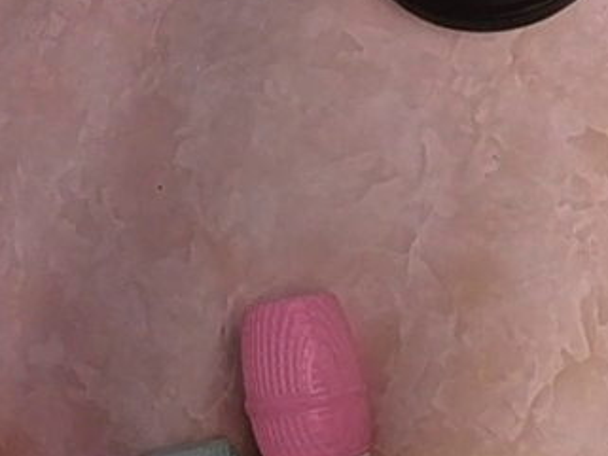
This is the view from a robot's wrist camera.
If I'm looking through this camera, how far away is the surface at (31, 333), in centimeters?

32.4

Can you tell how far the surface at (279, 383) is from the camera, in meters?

0.228

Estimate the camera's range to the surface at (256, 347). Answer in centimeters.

23.6

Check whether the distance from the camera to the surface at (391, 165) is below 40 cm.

Yes

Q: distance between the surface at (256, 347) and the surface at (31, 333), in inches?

6.0

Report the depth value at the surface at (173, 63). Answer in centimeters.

31.6

